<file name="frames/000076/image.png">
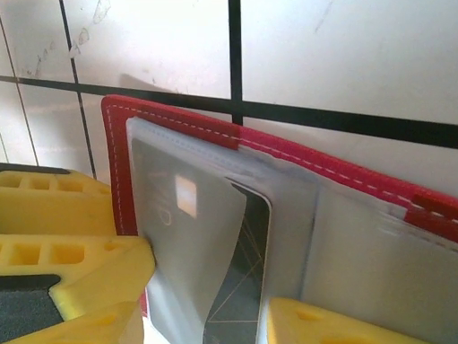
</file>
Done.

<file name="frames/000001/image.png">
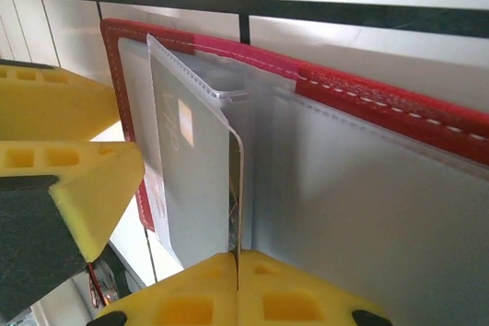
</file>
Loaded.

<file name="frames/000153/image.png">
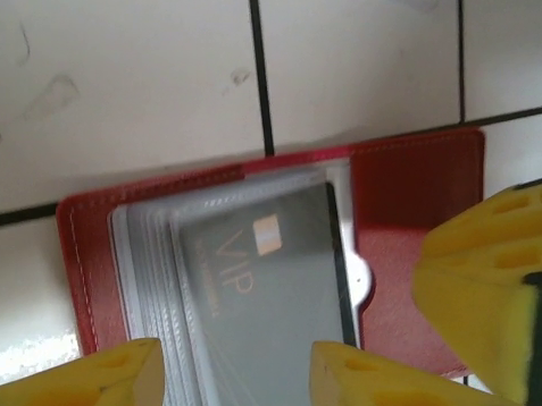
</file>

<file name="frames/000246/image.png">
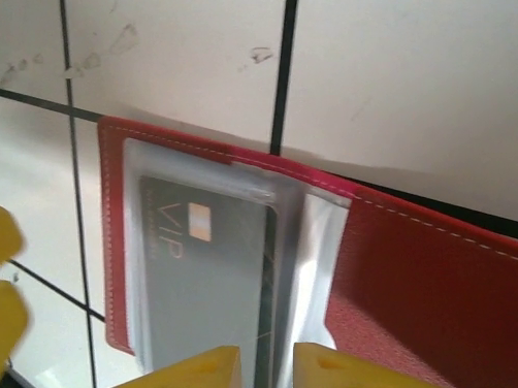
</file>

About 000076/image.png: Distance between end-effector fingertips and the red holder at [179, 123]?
About 2.1 inches.

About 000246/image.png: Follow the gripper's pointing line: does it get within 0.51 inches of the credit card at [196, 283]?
Nope.

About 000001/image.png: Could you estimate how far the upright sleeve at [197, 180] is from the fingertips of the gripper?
About 1.1 inches.

